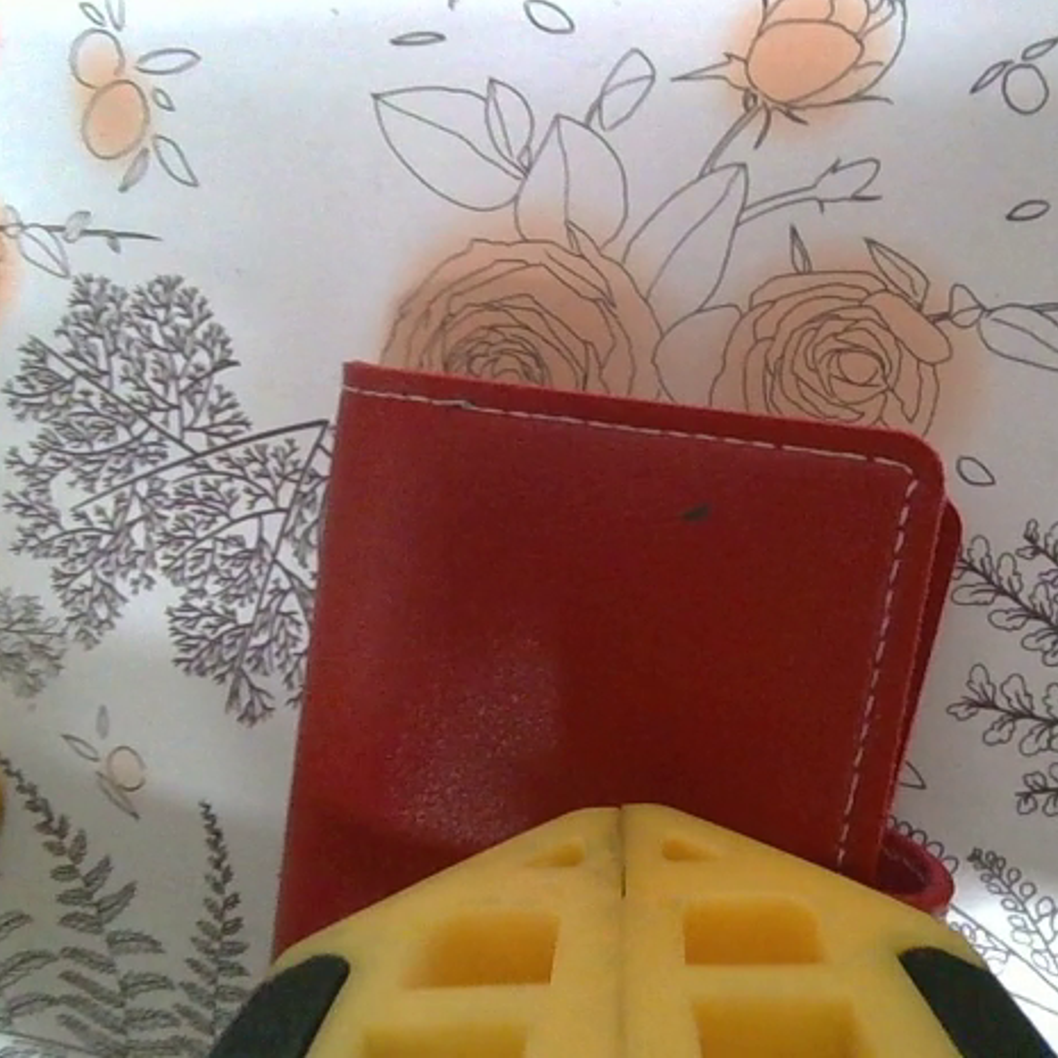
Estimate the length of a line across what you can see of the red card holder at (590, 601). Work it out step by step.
Actual size ~ 7.0 cm
Edges: (310, 654), (909, 723)
Size in pixels = sqrt((909 - 310)**2 + (723 - 654)**2) = 603 px
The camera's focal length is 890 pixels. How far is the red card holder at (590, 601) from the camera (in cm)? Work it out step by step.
Depth = focal length * actual size / size in pixels = 890 * 7.0 / 603 = 10.3 cm
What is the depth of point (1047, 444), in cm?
10.1
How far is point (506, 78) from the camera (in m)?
0.12
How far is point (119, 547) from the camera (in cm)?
14.1
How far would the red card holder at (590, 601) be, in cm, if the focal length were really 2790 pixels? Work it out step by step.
Depth = focal length * actual size / size in pixels = 2790 * 7.0 / 603 = 32.4 cm
